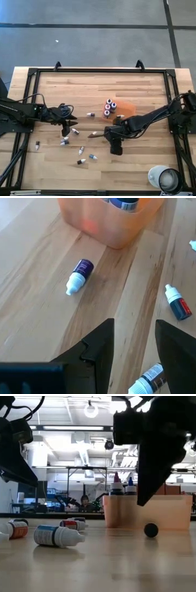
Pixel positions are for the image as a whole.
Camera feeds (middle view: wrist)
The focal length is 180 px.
depth from camera for the white-capped bottle @ (x=145, y=380) Around 6.5 inches.
Which side would I find the white-capped bottle @ (x=145, y=380) on relative to my fingers, left or right? Right.
Going by the picture from the wrist, should the gripper shift up or shift down to point at the white-capped bottle @ (x=145, y=380)? Down.
